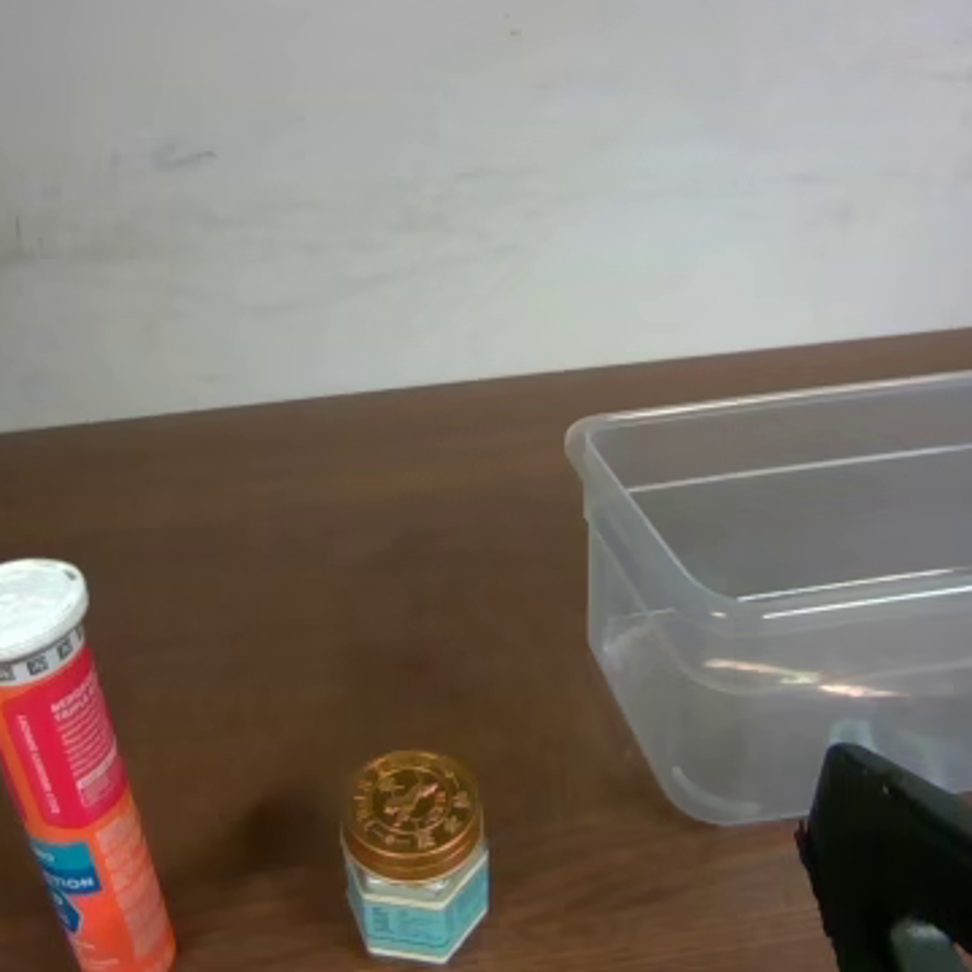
Right now, the orange tube at (58, 770) is 142 millimetres from the gripper tips.
The fingertips would draw level with the container at (932, 584) after a forward move of 144 millimetres.
The TCP must translate sideways to align with the container at (932, 584), by 157 millimetres right.
